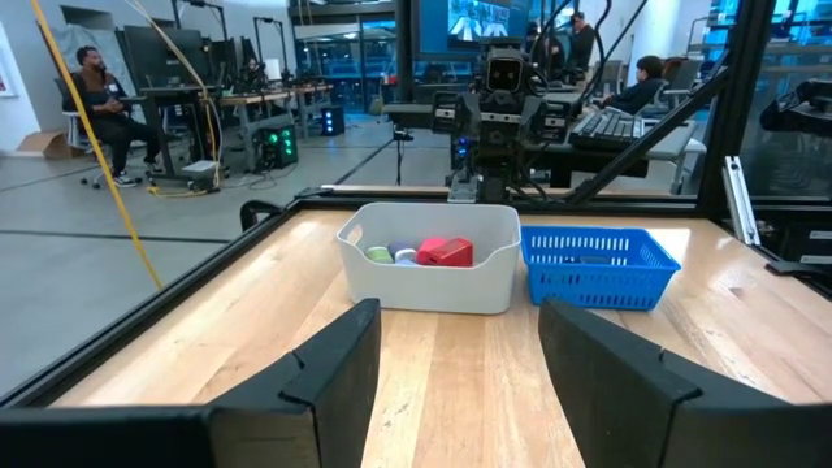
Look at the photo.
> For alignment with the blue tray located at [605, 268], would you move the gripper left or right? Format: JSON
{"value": "right"}
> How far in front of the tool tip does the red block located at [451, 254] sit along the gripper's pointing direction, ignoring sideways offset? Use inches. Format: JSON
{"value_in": 13.9}
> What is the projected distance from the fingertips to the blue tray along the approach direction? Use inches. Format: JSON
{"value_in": 11.3}
